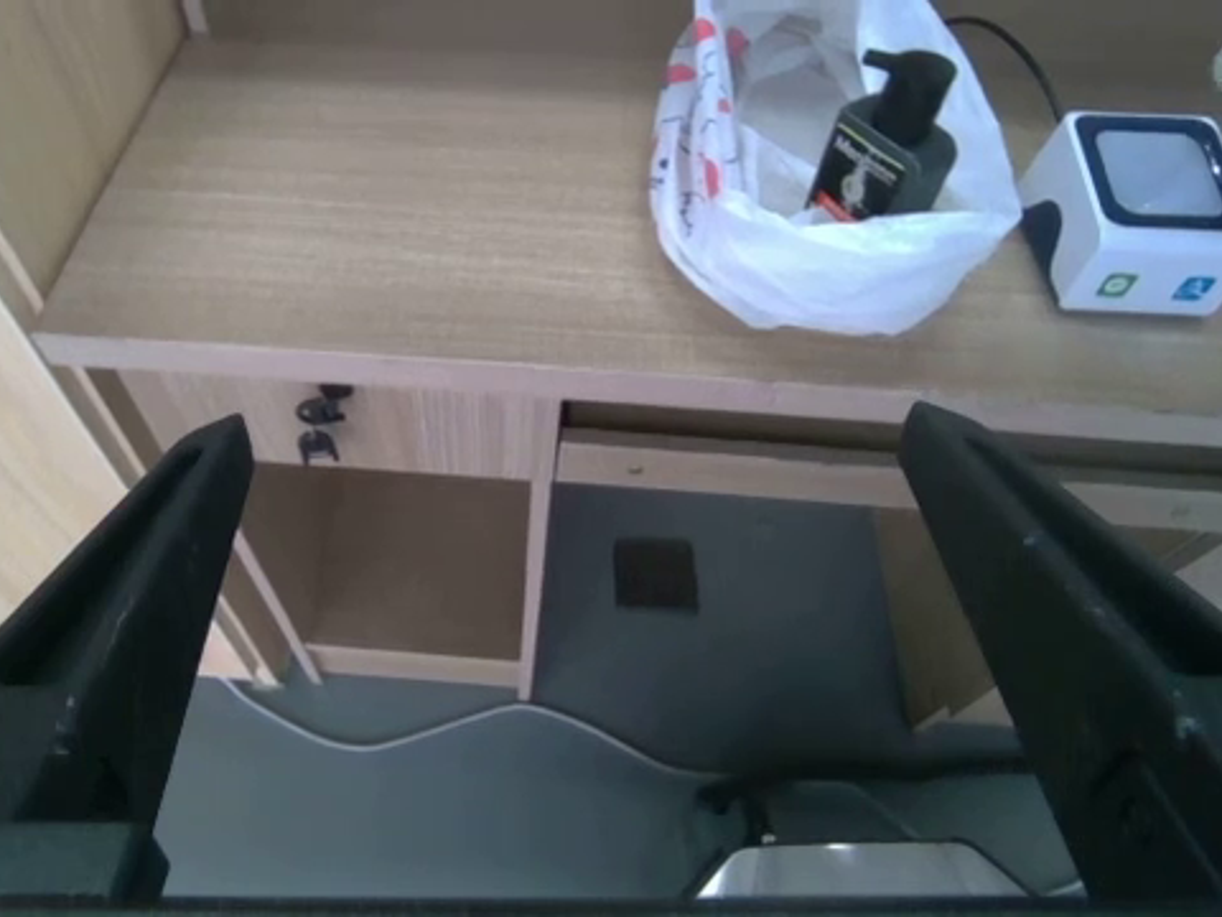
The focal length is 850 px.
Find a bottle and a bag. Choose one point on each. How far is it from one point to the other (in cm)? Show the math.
Bottle: at (892, 151), depth ≈ 43.6 cm
Bag: at (795, 268), depth ≈ 43.3 cm
Difference in the image plane ≈ 8.1 cm
Depth difference = 43.6 - 43.3 = 0.3 cm
Straight-line distance = sqrt(difference in the image plane^2 + depth difference^2) = sqrt(8.1^2 + 0.3^2) = 8.1 cm
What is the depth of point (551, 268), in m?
0.514
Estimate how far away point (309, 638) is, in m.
0.969
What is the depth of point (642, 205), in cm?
54.7
